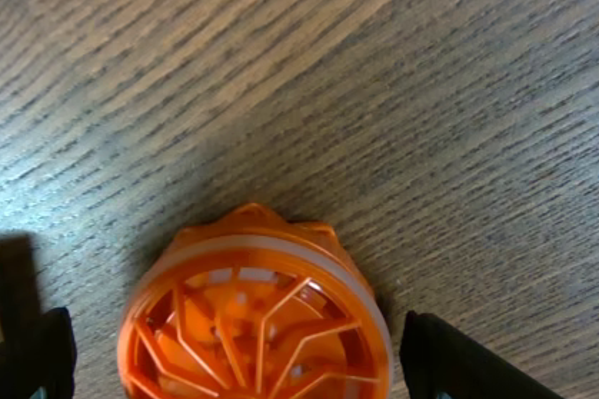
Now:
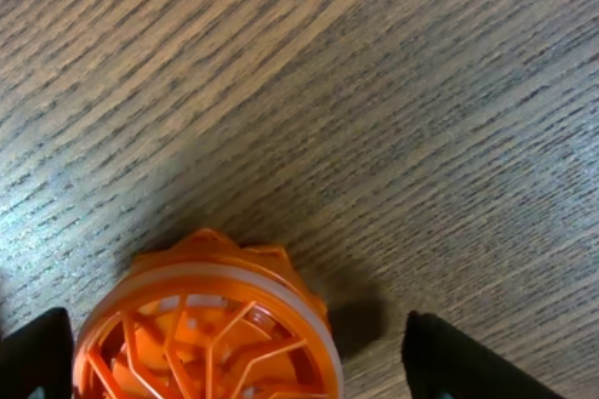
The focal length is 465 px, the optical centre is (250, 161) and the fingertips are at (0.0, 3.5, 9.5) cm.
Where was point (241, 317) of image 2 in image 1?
[294, 293]
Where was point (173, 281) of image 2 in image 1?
[225, 252]
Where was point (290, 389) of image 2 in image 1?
[340, 371]
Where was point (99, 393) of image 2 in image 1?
[144, 366]
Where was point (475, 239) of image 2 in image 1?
[534, 228]
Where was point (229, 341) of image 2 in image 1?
[277, 318]
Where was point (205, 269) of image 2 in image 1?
[257, 242]
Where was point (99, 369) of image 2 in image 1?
[147, 339]
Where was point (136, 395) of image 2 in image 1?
[183, 368]
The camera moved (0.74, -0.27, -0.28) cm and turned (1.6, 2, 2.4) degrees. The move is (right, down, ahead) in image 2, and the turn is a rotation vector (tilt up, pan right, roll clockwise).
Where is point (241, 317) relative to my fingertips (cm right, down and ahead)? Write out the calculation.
In image 1: (294, 293)
Lens distortion: small
Without the rotation = (294, 293) rotated by (-1.6, -2, -2.4) degrees = (284, 305)
Parallax in x = 284 - 241 = 43 px
Pixels from centre = 284 - 250 = 34 px
Depth = (focal length * move right - pixels from centre * move ahead) / parallax = (465 * 0.74 - 34 * (-0.28)) / 43 = (344.1 - (-9.52)) / 43 = 353.62 / 43 = 8.2 cm
Right of the camera = (x - centre x) * depth / focal length = (241 - 250) * 8.2 / 465 = -0.2 cm
Down from the camera = (y - centre y) * depth / focal length = (317 - 161) * 8.2 / 465 = 2.8 cm
From the fingertips = (right, down, depth) - fingertips = (-0.2, 2.8, 8.2) - (0.0, 3.5, 9.5) = (-0.2, -0.7, -1.3) cm
If I closed now, would that point be between the fingertips? maybe
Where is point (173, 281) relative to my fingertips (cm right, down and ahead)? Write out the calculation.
In image 1: (225, 252)
Lens distortion: small
Without the rotation = (225, 252) rotated by (-1.6, -2, -2.4) degrees = (213, 267)
Parallax in x = 213 - 173 = 40 px
Pixels from centre = 213 - 250 = -37 px
Depth = (focal length * move right - pixels from centre * move ahead) / parallax = (465 * 0.74 - (-37) * (-0.28)) / 40 = (344.1 - 10.36) / 40 = 333.74 / 40 = 8.3 cm
Right of the camera = (x - centre x) * depth / focal length = (173 - 250) * 8.3 / 465 = -1.4 cm
Down from the camera = (y - centre y) * depth / focal length = (281 - 161) * 8.3 / 465 = 2.1 cm
From the fingertips = (right, down, depth) - fingertips = (-1.4, 2.1, 8.3) - (0.0, 3.5, 9.5) = (-1.4, -1.4, -1.2) cm
If I closed now, would that point be between the fingertips? maybe
